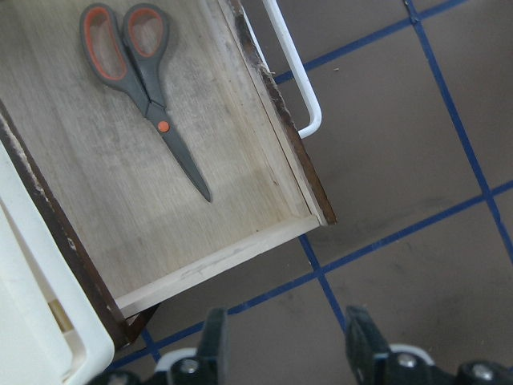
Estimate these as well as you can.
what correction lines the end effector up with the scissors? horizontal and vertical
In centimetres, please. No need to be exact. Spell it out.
Thirteen centimetres to the left / sixteen centimetres up

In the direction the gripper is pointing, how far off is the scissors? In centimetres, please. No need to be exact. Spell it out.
Nineteen centimetres

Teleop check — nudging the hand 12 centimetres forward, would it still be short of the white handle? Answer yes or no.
Yes

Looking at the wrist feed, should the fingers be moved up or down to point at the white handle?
Up

